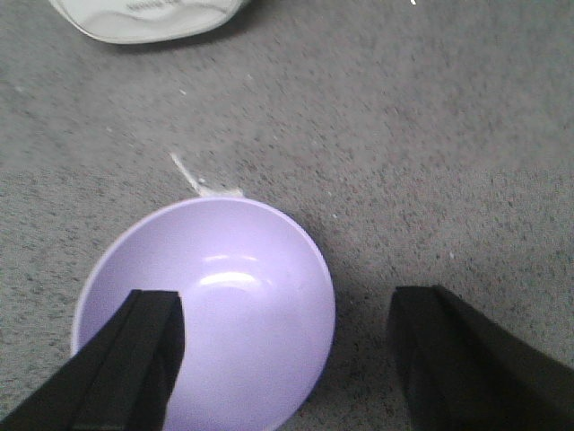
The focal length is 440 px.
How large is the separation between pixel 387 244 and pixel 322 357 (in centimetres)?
11.0

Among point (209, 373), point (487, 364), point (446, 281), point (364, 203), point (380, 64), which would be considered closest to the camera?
point (487, 364)

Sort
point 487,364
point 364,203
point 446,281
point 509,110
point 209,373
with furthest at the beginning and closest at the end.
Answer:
1. point 509,110
2. point 364,203
3. point 446,281
4. point 209,373
5. point 487,364

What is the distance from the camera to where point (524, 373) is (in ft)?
0.24

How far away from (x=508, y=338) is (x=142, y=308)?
76 mm

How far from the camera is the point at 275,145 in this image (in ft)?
1.15

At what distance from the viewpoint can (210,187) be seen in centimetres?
33.5

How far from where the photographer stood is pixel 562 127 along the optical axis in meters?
0.34

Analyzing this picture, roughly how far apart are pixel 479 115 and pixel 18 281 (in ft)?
1.19

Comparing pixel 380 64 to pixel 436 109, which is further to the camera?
pixel 380 64

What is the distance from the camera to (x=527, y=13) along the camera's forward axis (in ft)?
1.34

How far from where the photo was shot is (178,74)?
39.9cm

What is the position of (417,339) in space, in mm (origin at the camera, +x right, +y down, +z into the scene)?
(27, 29, 92)

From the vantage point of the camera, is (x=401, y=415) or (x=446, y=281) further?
(x=446, y=281)

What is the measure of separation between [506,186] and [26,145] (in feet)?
1.23

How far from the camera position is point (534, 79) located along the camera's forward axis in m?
0.37

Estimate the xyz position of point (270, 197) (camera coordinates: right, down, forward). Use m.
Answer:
(-0.012, -0.003, 0.326)

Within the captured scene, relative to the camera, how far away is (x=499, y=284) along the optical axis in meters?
0.29

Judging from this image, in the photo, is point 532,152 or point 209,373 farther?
point 532,152

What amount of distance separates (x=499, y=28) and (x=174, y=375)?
1.366ft

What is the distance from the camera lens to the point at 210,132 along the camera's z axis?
362 millimetres

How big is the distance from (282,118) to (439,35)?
16.5cm

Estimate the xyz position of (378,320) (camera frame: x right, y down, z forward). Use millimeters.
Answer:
(57, 74, 278)
